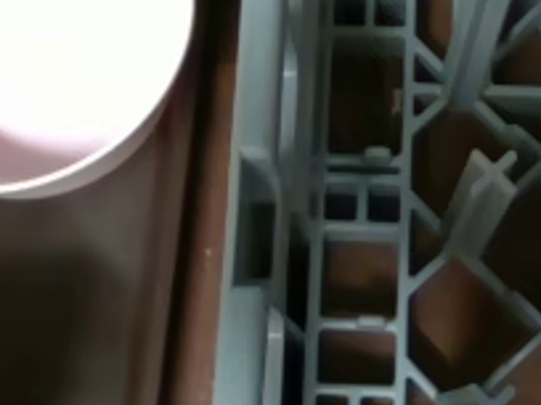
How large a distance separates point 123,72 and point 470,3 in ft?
0.42

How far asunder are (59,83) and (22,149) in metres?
0.03

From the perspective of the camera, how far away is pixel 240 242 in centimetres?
18.9

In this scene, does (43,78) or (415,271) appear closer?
(415,271)

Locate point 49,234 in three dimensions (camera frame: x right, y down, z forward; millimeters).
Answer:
(-74, 11, 293)

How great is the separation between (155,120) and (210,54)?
0.150 feet

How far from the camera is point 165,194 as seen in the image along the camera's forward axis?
0.962ft

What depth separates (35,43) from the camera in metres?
0.31

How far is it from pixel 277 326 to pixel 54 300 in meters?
0.12

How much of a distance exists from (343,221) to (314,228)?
12 mm

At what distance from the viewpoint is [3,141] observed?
297 mm

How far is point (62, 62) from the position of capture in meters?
0.30

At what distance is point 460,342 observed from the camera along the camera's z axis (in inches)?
10.60

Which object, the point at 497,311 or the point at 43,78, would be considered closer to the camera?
the point at 497,311

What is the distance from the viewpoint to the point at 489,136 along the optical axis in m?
0.28

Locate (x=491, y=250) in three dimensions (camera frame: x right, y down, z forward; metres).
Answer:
(0.072, 0.016, 0.276)

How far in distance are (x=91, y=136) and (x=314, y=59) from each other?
0.09 meters

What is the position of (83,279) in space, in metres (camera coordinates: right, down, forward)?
(-0.061, 0.026, 0.288)

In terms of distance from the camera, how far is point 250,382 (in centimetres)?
17.9

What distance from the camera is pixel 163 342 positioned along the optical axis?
27.9 cm
